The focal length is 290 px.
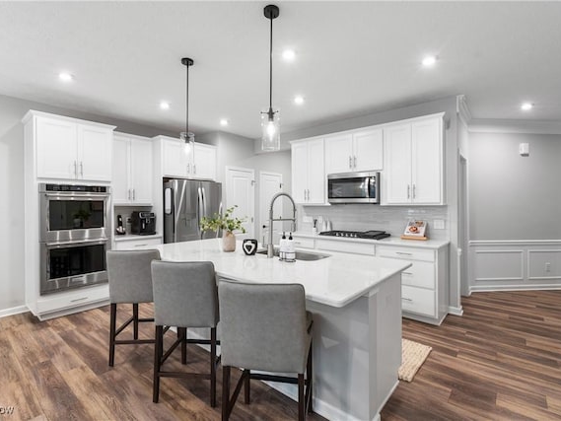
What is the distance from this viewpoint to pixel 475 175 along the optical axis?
4.76 m

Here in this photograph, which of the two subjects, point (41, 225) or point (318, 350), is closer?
point (318, 350)

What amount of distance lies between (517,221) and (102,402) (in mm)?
5862

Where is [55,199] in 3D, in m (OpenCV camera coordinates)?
(-2.70, -0.13, 3.45)

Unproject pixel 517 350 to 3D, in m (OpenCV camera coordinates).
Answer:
(2.21, 1.31, 2.79)

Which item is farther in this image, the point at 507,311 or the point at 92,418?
the point at 507,311

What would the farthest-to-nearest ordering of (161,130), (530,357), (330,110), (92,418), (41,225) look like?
(161,130) > (330,110) > (41,225) > (530,357) > (92,418)

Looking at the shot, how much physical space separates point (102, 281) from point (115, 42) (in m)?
2.96

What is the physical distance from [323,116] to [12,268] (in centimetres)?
464

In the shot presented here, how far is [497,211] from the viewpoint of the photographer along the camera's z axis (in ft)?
15.6

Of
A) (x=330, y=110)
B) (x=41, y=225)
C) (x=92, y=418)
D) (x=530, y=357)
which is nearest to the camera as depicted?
(x=92, y=418)

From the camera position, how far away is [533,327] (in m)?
3.31

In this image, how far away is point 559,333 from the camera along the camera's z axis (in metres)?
3.16

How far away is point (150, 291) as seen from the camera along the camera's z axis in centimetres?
236

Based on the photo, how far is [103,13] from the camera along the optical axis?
2.03m

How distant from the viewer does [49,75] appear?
2.96 meters

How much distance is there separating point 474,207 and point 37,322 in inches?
246

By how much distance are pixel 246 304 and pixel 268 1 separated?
6.26 ft

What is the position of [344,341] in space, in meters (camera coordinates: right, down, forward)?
(0.38, 0.79, 1.77)

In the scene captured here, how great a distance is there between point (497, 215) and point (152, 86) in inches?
211

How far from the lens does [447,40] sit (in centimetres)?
240

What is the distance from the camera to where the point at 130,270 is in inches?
91.3

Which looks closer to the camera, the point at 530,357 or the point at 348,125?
the point at 530,357
